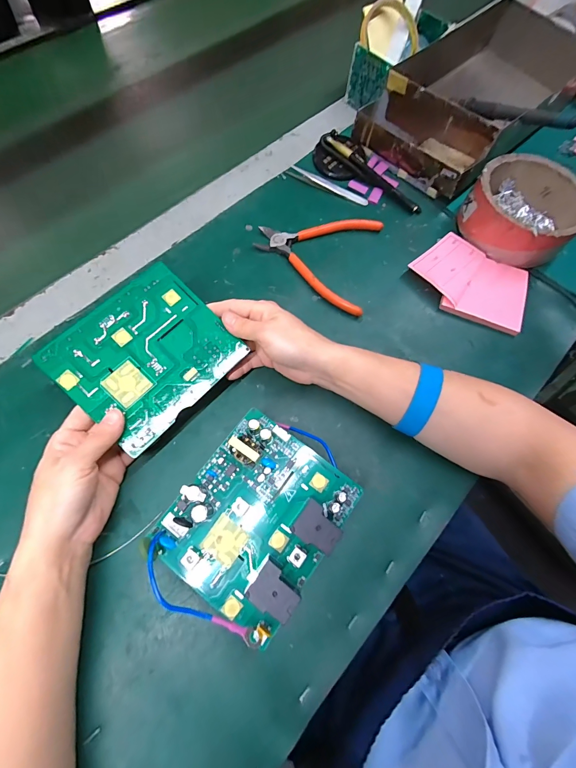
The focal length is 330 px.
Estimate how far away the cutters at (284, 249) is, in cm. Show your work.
Opposite edges: (258, 227), (383, 227)
Actual size parallel to the image plane: about 14.4 cm
Size in pixels = 383 - 258 = 125 px
Distance from the camera = focal length * actual size / size in pixels = 330 * 14.4 / 125 = 38.0 cm
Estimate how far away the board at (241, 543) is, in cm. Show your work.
Opposite edges: (291, 431), (175, 611)
Actual size parallel to the image plane: about 16.8 cm
Size in pixels = sqrt((291 - 175)^2 + (611 - 431)^2) = 214 px
Distance from the camera = focal length * actual size / size in pixels = 330 * 16.8 / 214 = 25.9 cm
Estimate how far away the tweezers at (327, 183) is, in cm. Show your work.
Opposite edges: (288, 169), (367, 203)
Actual size parallel to the image plane: about 11.0 cm
Size in pixels = sqrt((367 - 288)^2 + (203 - 169)^2) = 86 px
Distance from the camera = focal length * actual size / size in pixels = 330 * 11.0 / 86 = 42.2 cm
